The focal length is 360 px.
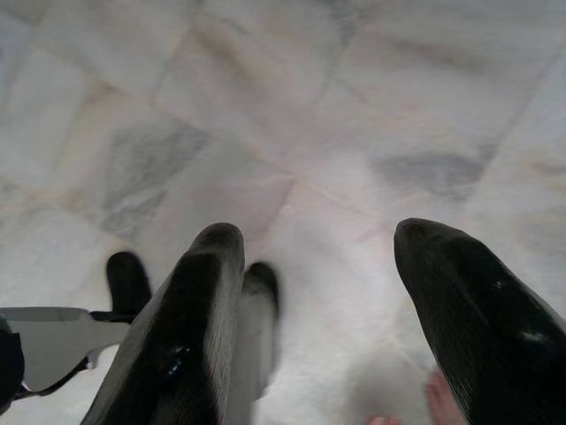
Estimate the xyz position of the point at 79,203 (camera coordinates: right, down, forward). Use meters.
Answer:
(-0.387, -0.012, 0.675)

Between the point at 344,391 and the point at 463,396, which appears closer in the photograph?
the point at 463,396

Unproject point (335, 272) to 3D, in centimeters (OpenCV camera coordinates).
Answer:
(9.4, 11.2, 64.1)

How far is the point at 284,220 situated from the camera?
65.3cm

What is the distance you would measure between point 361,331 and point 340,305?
2.27 inches

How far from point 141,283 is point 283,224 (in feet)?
0.92

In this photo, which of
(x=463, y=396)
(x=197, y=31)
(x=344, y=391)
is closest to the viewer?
(x=463, y=396)

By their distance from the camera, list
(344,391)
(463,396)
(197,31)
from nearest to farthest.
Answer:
(463,396)
(344,391)
(197,31)

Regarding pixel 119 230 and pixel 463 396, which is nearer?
pixel 463 396

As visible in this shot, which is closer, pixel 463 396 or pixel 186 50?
pixel 463 396

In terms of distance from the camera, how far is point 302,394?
62.8 centimetres

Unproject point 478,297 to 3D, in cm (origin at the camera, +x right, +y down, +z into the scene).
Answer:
(3.5, 1.6, 6.3)

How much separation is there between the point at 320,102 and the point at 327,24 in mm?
154

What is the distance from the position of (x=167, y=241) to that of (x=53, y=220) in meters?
0.23

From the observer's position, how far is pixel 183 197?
2.187 ft

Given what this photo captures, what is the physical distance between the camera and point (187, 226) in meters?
0.66

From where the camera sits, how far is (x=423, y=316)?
3.43 inches

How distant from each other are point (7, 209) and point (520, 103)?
99.6 centimetres

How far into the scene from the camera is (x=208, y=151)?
0.67 m

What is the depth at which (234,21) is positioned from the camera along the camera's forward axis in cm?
68.9

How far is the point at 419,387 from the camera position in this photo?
0.62m

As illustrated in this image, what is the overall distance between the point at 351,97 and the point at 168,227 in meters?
0.42

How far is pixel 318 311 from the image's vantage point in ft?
2.09
